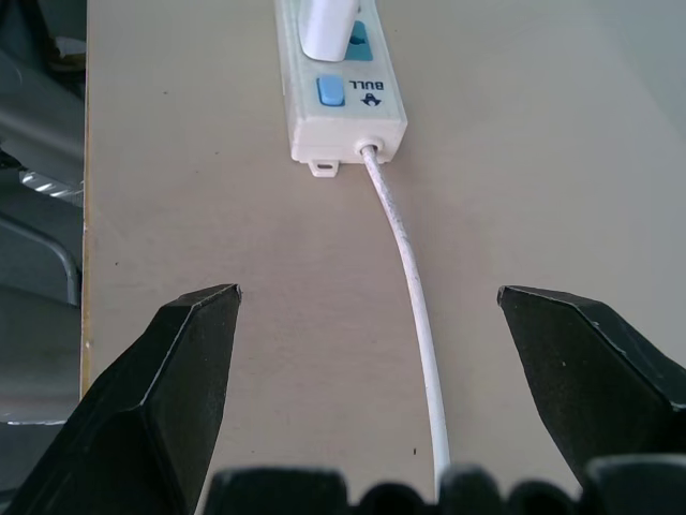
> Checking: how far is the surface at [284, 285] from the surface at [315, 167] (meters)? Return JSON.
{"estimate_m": 0.070}
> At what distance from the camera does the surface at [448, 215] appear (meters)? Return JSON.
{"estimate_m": 0.256}
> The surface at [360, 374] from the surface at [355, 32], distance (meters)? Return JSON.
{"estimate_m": 0.188}
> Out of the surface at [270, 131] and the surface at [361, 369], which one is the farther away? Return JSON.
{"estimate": "surface at [270, 131]"}
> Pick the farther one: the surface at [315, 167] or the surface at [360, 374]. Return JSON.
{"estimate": "surface at [315, 167]"}
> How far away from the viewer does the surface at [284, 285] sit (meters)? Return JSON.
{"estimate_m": 0.214}
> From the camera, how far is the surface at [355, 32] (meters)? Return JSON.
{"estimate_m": 0.240}
